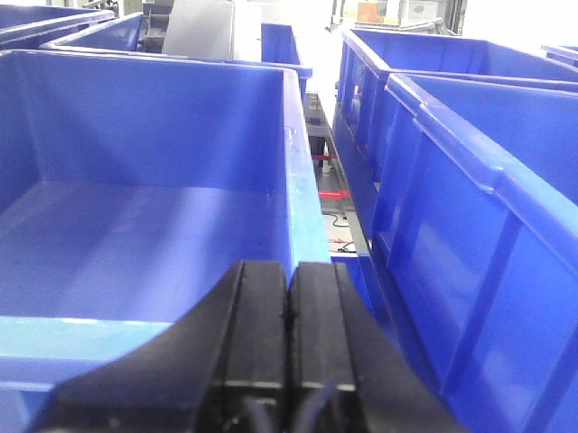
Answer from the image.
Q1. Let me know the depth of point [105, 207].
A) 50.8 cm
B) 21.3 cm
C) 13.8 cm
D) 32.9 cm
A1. A)

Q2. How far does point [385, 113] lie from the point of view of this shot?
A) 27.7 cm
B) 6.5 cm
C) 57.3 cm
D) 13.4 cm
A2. C)

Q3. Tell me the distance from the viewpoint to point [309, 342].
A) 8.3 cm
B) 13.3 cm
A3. A)

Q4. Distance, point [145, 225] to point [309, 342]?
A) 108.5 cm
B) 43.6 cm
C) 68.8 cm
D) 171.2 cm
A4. B)

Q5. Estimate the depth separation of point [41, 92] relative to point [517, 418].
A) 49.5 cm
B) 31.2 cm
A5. B)

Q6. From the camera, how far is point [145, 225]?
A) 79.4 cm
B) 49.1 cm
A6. B)

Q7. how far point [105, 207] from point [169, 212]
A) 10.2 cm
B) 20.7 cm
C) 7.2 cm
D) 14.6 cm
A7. C)

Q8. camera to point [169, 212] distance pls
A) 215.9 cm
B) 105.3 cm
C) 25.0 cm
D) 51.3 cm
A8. D)

